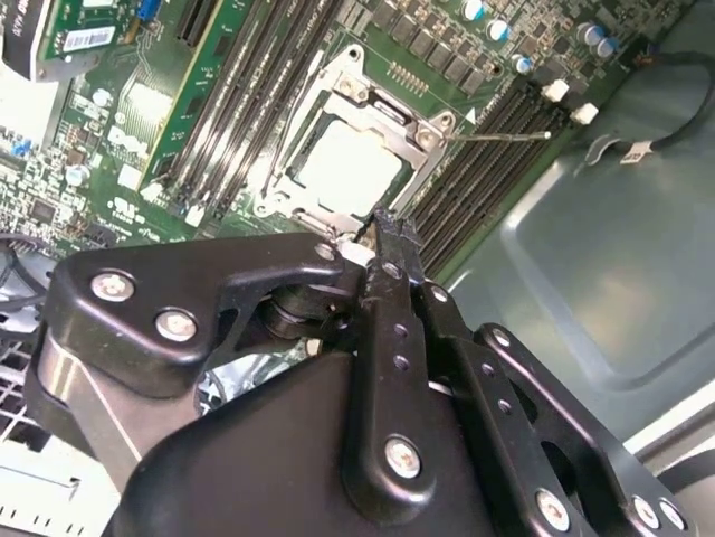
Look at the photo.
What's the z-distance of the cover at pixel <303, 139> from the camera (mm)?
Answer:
~225 millimetres
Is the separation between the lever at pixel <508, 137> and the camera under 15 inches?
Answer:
Yes
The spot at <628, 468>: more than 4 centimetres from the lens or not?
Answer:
Yes
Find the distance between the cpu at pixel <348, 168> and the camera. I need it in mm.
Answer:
~228 millimetres
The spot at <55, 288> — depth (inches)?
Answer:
~2.6 inches
